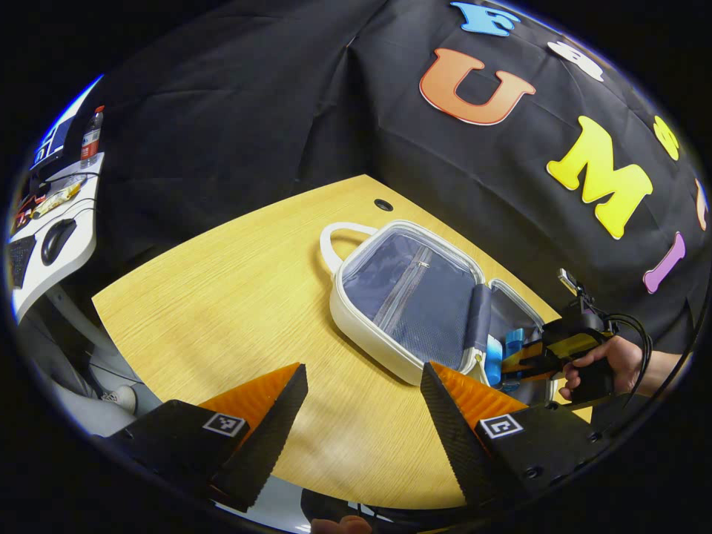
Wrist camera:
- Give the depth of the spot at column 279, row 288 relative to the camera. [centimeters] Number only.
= 28.7
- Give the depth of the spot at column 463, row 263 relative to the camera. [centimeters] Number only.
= 41.0
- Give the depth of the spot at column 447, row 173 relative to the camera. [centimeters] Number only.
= 57.4
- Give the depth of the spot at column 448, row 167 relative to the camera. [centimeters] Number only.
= 56.4
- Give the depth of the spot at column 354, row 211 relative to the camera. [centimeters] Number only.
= 48.8
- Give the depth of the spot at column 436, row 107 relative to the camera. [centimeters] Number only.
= 47.2
